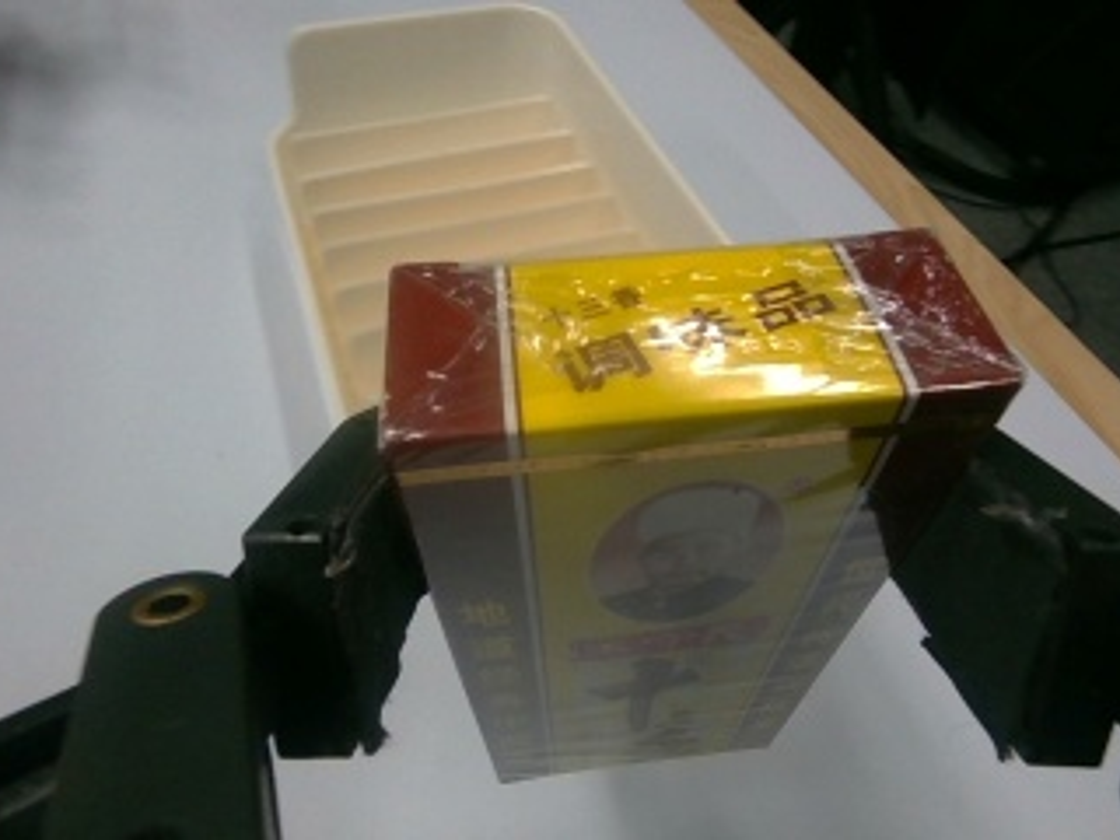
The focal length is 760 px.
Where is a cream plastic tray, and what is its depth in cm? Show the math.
Pixel: (467, 152)
Opposite edges: (297, 236), (611, 90)
Size in pixels = √((611 − 297)² + (236 − 90)²) = 346 px
Physical size ≈ 14.6 cm
Distance from the camera = focal length × physical size ÷ size in pixels = 760 × 14.6 ÷ 346 = 32.1 cm
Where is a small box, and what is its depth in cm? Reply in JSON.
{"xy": [684, 425], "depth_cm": 6.2}
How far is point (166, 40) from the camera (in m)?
0.479
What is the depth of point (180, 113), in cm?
43.6
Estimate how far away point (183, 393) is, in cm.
32.1
